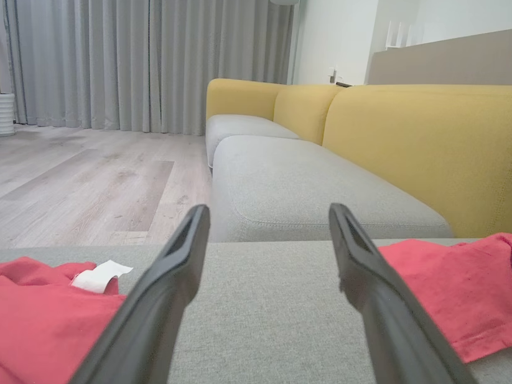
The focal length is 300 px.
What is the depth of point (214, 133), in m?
1.920
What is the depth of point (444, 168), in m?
0.854
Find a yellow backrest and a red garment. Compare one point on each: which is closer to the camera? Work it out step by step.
Yellow backrest: pixel (486, 149), depth ≈ 73.3 cm
Red garment: pixel (492, 287), depth ≈ 28.4 cm
Depths: 28.4 < 73.3
Closer to the camera: red garment
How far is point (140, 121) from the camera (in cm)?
341.5
